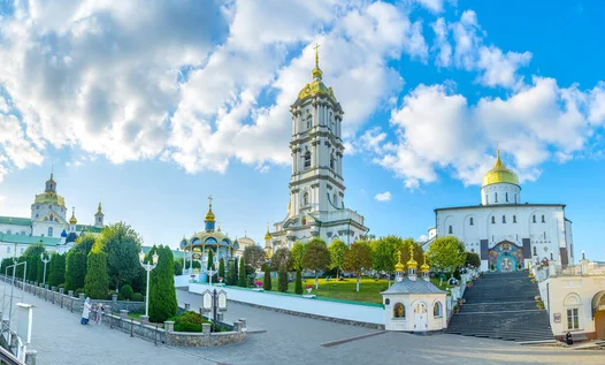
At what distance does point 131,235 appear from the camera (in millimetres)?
38187

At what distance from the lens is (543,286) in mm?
30494

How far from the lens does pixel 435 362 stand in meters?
17.2

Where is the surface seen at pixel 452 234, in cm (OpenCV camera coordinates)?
(2319, 801, 7228)

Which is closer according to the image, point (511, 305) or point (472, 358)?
point (472, 358)

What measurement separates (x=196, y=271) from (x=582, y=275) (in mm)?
40614

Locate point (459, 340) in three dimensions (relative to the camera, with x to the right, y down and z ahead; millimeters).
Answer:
(8060, 8104, 23968)

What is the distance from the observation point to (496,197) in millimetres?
75778

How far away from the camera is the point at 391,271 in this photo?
45.0 m

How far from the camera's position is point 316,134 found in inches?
2945

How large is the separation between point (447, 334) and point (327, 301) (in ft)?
24.4

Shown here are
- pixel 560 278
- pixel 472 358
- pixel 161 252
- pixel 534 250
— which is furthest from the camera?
pixel 534 250

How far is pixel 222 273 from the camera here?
50.3m

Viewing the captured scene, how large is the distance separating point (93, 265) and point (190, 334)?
15.1m

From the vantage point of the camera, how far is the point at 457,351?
1992 centimetres

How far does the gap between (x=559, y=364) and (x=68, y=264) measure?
3264 centimetres

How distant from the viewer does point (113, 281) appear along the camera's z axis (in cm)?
3683

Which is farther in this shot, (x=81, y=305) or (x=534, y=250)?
(x=534, y=250)

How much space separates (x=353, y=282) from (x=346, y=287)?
4015 millimetres

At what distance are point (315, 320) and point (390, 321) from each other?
5.14m

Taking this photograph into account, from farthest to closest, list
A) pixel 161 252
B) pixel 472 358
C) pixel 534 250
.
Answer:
pixel 534 250 → pixel 161 252 → pixel 472 358

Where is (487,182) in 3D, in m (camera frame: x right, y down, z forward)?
(30.47, 0.00, 77.53)
